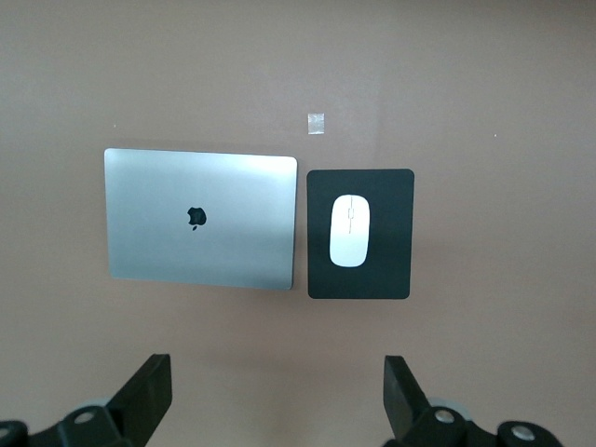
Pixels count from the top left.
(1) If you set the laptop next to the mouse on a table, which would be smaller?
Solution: mouse
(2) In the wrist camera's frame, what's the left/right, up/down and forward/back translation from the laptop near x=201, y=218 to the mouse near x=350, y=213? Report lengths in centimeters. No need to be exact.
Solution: right by 23, up by 1 and back by 1
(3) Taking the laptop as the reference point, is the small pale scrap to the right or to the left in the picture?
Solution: right
